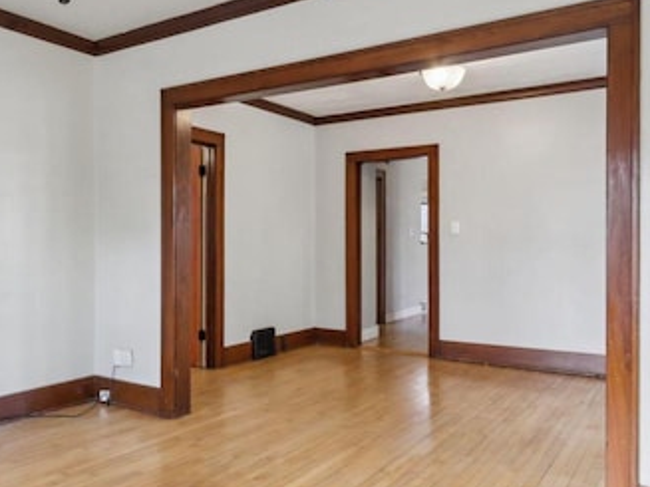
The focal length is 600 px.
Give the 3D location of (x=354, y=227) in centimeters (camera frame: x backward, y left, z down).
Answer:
(-666, -30, -18)

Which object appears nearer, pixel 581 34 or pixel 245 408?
pixel 581 34

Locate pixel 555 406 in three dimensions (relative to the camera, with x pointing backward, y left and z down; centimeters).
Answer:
(-444, -161, 115)

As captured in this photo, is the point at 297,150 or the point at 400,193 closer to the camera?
the point at 297,150

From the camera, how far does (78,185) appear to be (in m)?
4.23

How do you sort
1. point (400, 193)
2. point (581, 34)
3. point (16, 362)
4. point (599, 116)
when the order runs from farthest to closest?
point (400, 193), point (599, 116), point (16, 362), point (581, 34)

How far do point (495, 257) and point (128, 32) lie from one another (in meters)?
3.85

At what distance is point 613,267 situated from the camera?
2638mm

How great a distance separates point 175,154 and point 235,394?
6.26ft

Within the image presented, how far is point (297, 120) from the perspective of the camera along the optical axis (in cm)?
655

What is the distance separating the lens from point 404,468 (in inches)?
125

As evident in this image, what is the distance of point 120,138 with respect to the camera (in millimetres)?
4250

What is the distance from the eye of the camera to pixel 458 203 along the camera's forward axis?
606cm

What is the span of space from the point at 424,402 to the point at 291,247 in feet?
8.48

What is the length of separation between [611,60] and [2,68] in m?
3.50

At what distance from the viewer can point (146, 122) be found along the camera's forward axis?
413cm

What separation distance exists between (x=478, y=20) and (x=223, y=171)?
3.13 m

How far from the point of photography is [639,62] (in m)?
2.58

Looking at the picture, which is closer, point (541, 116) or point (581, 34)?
point (581, 34)

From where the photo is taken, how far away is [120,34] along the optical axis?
13.6 ft

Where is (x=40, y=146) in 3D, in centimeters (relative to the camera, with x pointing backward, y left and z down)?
(-396, 197, -68)

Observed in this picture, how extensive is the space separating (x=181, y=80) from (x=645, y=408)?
10.5ft

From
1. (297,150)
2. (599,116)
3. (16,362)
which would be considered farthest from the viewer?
(297,150)
